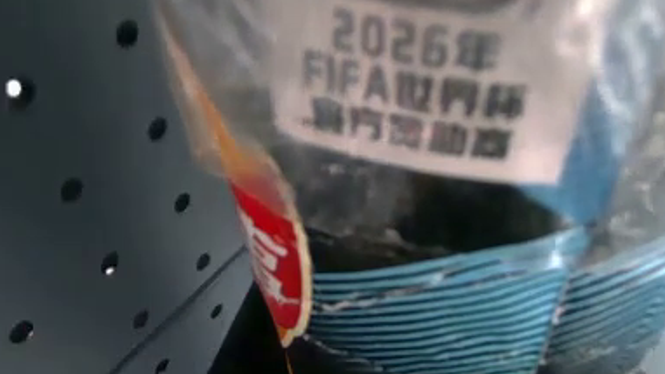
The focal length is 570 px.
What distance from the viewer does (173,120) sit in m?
0.131

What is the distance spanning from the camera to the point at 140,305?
5.69 inches

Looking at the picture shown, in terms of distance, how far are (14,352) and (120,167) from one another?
4.4 centimetres

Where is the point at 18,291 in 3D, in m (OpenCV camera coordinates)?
(-0.062, 0.021, 0.113)

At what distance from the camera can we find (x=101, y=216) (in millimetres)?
124

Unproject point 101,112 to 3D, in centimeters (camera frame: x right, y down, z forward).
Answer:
(-4.5, -1.4, 11.4)

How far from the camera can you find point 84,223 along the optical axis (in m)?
0.120

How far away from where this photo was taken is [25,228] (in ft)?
0.359

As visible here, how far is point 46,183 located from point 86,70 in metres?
0.022

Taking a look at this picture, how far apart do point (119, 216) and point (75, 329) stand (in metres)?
0.028

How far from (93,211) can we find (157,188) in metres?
0.017

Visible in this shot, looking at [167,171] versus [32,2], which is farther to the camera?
[167,171]

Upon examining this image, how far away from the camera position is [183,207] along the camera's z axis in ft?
0.478

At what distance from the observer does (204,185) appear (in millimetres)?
148

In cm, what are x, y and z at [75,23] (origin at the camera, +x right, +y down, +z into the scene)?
(-4.5, -2.8, 10.3)

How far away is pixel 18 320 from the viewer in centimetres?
11.5

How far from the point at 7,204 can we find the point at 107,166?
0.021 metres

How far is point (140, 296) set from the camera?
14.3 cm
